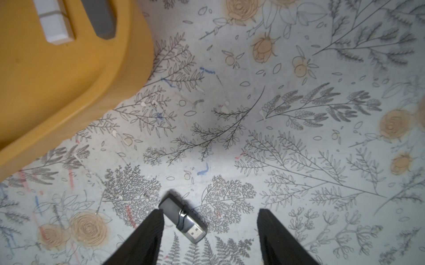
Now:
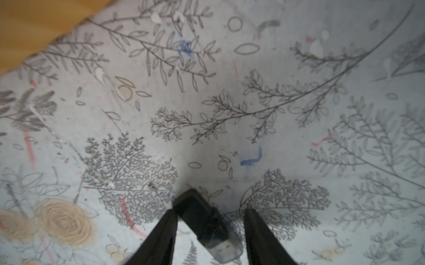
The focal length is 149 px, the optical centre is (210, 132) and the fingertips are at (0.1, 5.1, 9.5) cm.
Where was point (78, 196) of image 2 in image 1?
[99, 208]
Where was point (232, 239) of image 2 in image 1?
[199, 225]
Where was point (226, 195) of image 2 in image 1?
[192, 195]
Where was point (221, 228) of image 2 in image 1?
[190, 217]
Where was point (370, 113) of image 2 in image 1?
[261, 138]
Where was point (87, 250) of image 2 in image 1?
[103, 249]
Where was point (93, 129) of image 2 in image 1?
[110, 164]
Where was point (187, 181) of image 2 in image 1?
[167, 189]
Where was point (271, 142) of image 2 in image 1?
[212, 159]
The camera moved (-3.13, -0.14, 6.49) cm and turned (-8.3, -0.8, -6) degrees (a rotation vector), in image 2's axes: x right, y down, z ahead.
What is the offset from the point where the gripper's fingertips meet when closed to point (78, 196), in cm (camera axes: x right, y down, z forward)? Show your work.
Same point in image 1: (99, 208)
Lens distortion: small, but non-square pixels can throw off triangulation
Depth ≈ 9.7 cm
Right of the camera ≈ -8.6 cm
Down from the camera ≈ 3.9 cm
Offset = (right, down, depth) − fingertips = (-8.6, 3.9, 9.7) − (0.1, 5.1, 9.5) = (-8.7, -1.2, 0.2) cm
If I closed now, would that point be between the fingertips? no
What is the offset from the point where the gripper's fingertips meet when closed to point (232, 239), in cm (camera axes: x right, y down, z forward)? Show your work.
Same point in image 1: (199, 225)
Lens distortion: small
Corrected for the turn = (199, 225) rotated by (8.3, 0.8, 6) degrees = (194, 196)
Parallax in y = 196 − 239 = -43 px
Pixels from centre = 196 − 132 = 64 px
Depth = (focal length × move down − pixels from centre × move ahead) / parallax = (149 × (-0.14) − 64 × 6.49) / (-43) = (-20.86 − 415.36) / (-43) = -436.22 / (-43) = 10.1 cm
Right of the camera ≈ 1.5 cm
Down from the camera ≈ 6.8 cm
Offset = (right, down, depth) − fingertips = (1.5, 6.8, 10.1) − (0.1, 5.1, 9.5) = (1.4, 1.7, 0.6) cm
If I closed now, would that point be between the fingertips? no
